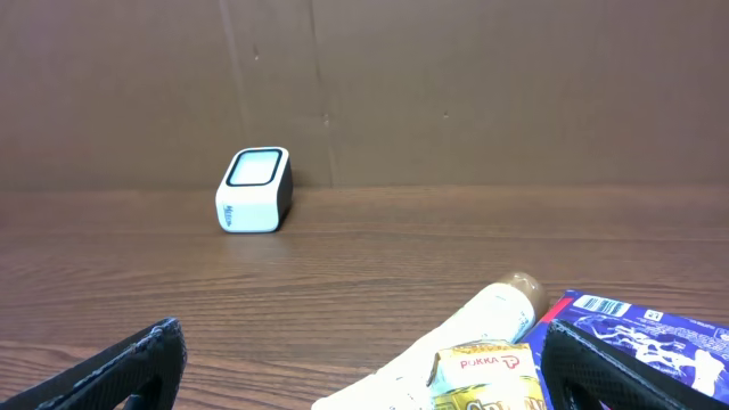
I'd like to know the distance between the point at (x=80, y=52) and the tube at pixel (x=478, y=325). (Unit: m) Leave out the unit.
0.762
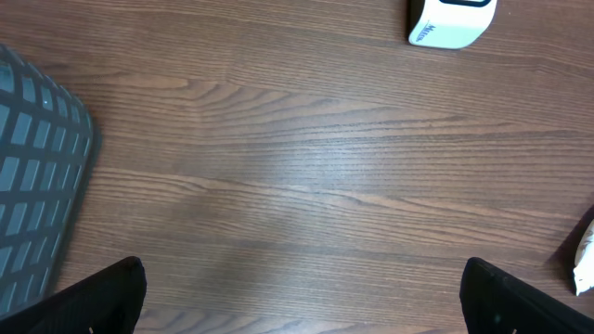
I'd like to know the distance between the point at (x=203, y=190) and the white scanner at pixel (x=453, y=22). (Unit: m) Leave out the unit.
0.369
